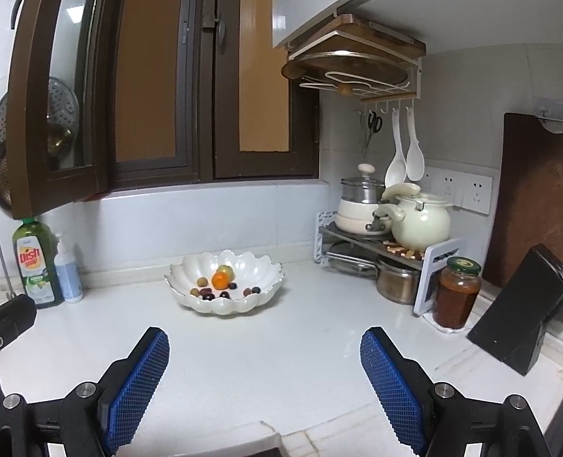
Looking at this photo, what's the depth of pixel 135,405? Tell me briefly. Answer: Around 76mm.
At what distance from the camera does pixel 223,448 appear? Tell me briefly. Answer: Maybe 282mm.
Camera distance of pixel 153,44? Tell me briefly. Answer: Close to 729mm.
Depth-wise, which is further back, pixel 271,405 or pixel 220,96? Answer in a sentence. Answer: Pixel 220,96 is more distant.
Estimate depth: pixel 276,447. Tell me briefly. Answer: Somewhere near 310mm.
Where along the depth axis is pixel 245,144, counting from the camera? Tell me briefly. Answer: 861mm from the camera.
I'm wondering how far pixel 220,96 is from pixel 153,44. Tell me briefly. Answer: Looks like 307mm.
